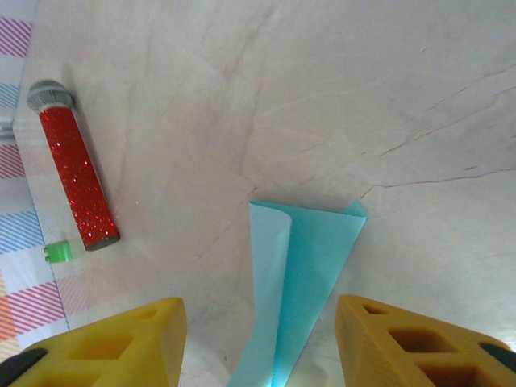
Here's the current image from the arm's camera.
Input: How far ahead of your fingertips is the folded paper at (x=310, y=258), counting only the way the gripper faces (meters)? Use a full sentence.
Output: Counting only the direction the gripper points, the folded paper at (x=310, y=258) is ahead of the jaw tips by 0.091 m.
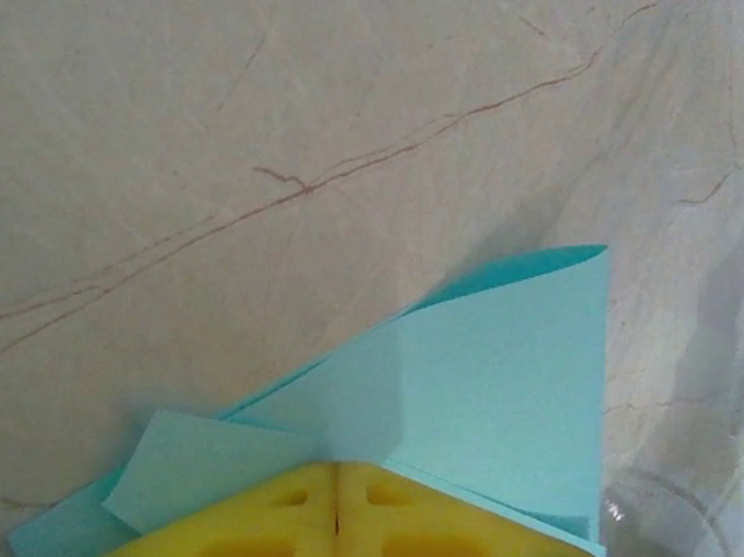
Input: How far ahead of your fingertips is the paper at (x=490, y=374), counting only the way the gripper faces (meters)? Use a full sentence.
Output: Counting only the direction the gripper points, the paper at (x=490, y=374) is ahead of the jaw tips by 0.017 m.
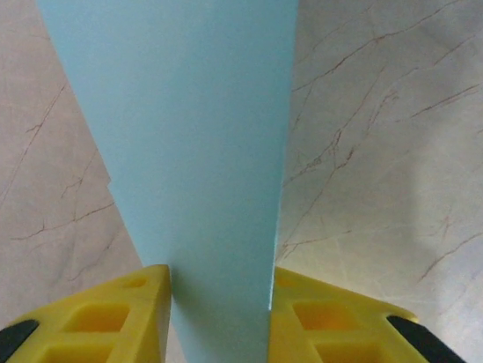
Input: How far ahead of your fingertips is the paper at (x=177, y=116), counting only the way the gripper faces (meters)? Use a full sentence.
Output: Counting only the direction the gripper points, the paper at (x=177, y=116) is ahead of the jaw tips by 0.041 m.
